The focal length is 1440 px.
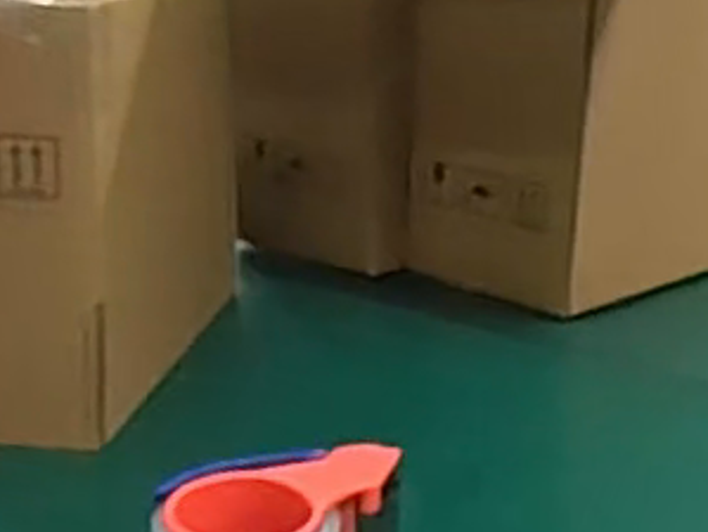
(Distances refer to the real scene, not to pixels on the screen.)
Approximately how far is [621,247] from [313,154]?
320mm

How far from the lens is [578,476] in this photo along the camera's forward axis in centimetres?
97.4

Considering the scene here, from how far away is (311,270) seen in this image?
4.683ft

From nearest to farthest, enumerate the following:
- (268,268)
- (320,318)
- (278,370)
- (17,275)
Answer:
(17,275), (278,370), (320,318), (268,268)

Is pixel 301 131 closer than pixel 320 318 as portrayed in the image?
No

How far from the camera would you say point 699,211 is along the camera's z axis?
4.603 feet

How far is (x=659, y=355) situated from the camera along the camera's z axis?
1.32 metres

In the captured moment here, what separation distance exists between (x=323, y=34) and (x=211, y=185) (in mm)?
208

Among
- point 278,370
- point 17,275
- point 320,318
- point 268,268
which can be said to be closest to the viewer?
point 17,275

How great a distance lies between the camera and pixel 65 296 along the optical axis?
95.2cm

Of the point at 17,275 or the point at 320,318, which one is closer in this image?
the point at 17,275

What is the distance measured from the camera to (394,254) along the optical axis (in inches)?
55.22

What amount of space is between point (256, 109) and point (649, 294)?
0.43 metres

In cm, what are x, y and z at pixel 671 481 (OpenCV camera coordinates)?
(21.1, 14.3, 96.0)

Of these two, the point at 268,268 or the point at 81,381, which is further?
the point at 268,268

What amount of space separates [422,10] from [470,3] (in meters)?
0.05

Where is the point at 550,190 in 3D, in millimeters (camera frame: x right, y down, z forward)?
(174, -67, 1290)

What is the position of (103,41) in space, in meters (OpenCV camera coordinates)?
(-0.160, -0.143, 0.919)

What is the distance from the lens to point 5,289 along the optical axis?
961 mm

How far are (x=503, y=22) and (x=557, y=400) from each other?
0.34 metres

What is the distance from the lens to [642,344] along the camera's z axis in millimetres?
1339

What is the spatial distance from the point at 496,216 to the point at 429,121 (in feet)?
0.36

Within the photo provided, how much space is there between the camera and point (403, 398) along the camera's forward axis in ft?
3.77
